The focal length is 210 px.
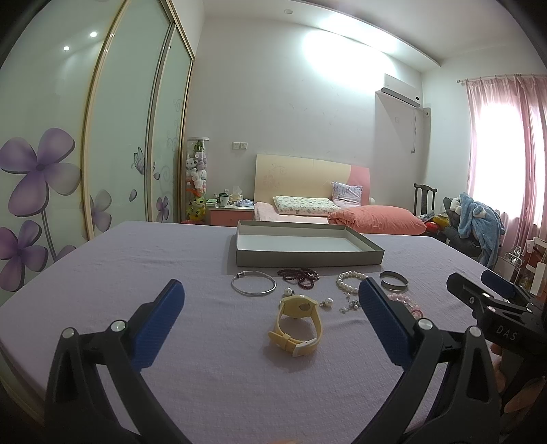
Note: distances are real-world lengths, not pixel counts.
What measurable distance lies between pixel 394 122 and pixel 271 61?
1.919 m

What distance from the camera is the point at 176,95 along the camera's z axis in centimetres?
171.2

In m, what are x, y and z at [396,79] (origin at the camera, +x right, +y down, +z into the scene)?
(1.802, -2.086, 2.122)

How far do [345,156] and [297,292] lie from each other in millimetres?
2528

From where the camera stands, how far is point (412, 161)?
8.695 feet

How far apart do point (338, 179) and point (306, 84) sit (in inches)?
50.63

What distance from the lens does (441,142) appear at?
221.0cm

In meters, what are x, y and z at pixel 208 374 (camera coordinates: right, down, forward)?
(-0.063, 0.149, 0.159)

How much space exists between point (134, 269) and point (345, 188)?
2426 millimetres

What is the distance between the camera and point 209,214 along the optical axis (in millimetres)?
2167

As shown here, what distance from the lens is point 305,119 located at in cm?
230.3

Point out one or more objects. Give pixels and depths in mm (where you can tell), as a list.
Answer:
- empty grey tray (308, 257): 401 mm
- pearl bracelet (349, 282)
- silver bangle (253, 283)
- yellow watch (299, 323): 251 mm

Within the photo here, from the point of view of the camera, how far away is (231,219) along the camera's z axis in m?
2.139

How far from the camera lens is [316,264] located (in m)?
0.409

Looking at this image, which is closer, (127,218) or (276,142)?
(127,218)

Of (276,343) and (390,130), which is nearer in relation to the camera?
(276,343)

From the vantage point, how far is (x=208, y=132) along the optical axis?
218.7 centimetres

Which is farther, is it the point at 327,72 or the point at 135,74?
the point at 327,72
